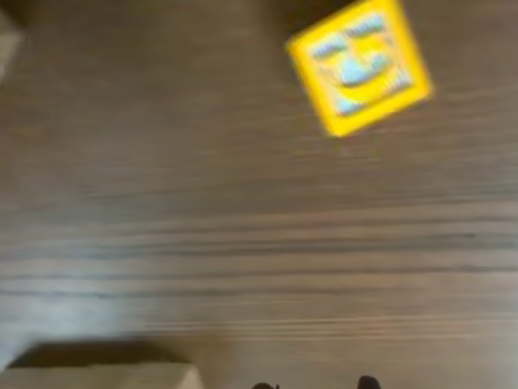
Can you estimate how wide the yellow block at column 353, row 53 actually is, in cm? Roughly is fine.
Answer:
It measures about 3 cm.
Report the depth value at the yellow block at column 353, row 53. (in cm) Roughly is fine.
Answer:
Its depth is about 13 cm.
